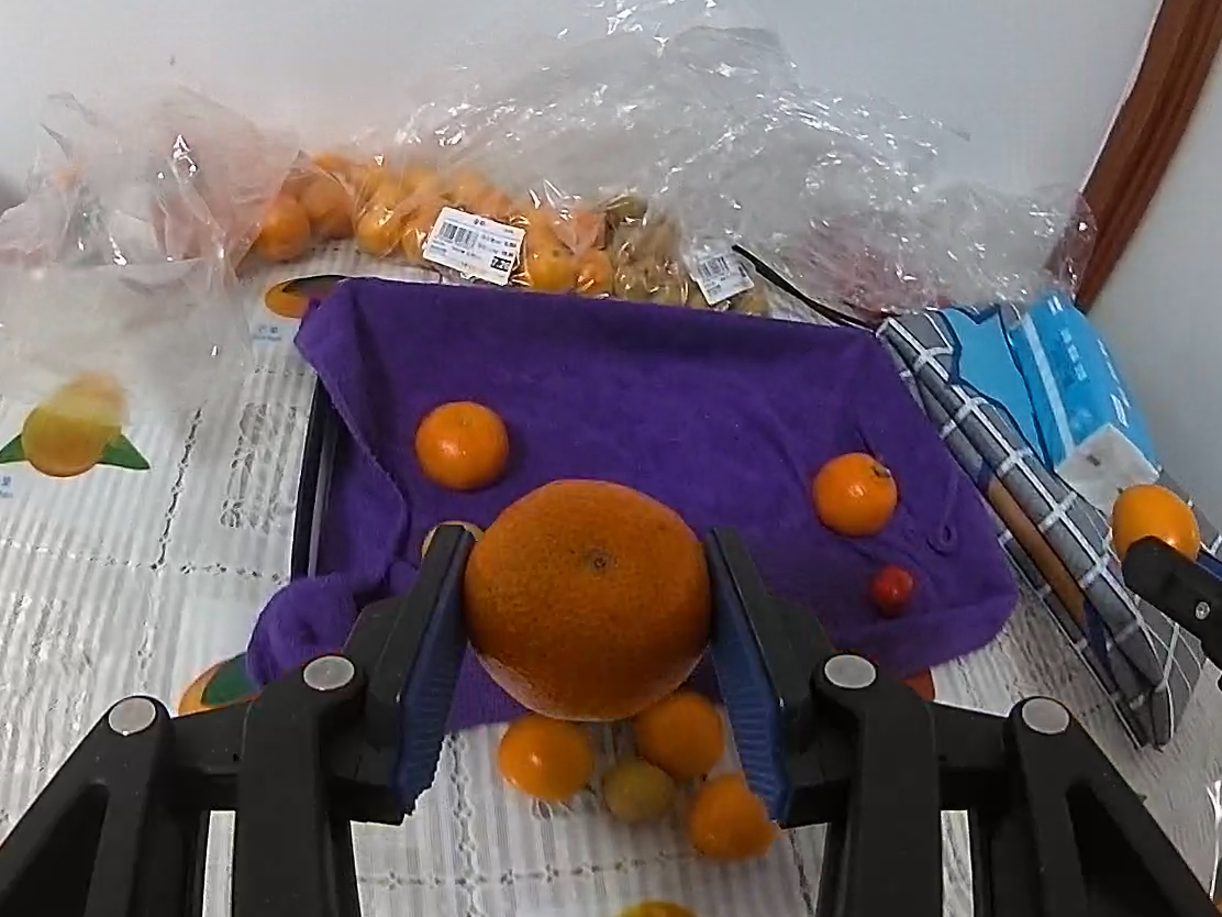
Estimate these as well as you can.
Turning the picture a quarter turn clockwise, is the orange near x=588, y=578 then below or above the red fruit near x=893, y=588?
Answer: above
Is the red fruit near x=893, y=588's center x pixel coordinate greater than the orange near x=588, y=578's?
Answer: yes
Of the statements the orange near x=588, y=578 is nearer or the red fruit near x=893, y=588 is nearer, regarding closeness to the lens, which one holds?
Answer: the orange is nearer
